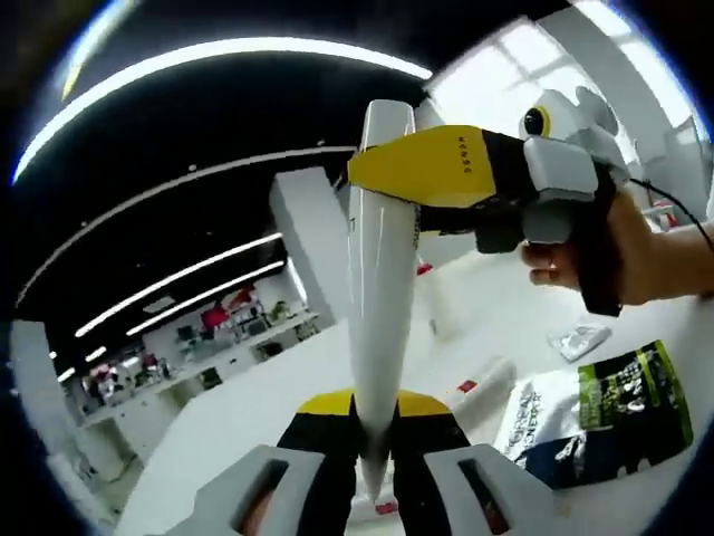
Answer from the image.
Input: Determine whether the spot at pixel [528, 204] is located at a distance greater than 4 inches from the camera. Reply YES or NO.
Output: NO.
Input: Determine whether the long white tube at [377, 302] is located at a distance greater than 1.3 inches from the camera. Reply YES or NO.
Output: YES.
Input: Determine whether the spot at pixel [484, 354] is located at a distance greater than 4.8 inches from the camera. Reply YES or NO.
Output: YES.
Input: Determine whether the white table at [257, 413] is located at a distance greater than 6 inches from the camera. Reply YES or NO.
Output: YES.
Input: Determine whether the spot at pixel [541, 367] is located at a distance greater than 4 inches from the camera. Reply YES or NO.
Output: YES.
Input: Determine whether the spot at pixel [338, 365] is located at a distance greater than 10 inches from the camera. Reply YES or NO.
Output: YES.
